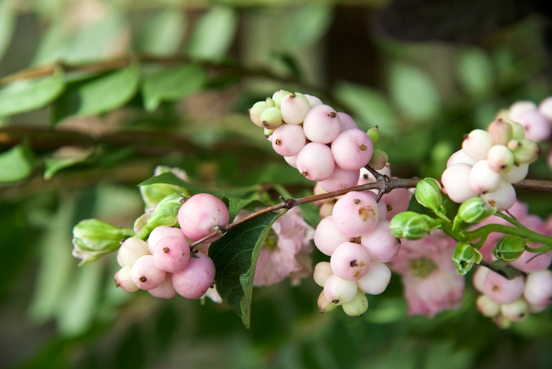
depth of the green flower bud at pixel 96,239
Answer in m.
Answer:
0.147
Quick check: how far is the sunlit leaf at pixel 239,262 from the small green leaflet at pixel 197,188 (m)?
Answer:
0.021
How far back from the lens is the blurred pink blossom at pixel 429,274 (m)?
Answer:
0.165
Between the blurred pink blossom at pixel 429,274 and the green flower bud at pixel 96,239, how far is it (m)?
Answer:
0.080
What is the depth value of the pink berry at pixel 202,216 (m)?
Answer:
0.129
Find the depth of the small green leaflet at pixel 197,188. Answer in m.
Answer:
0.148
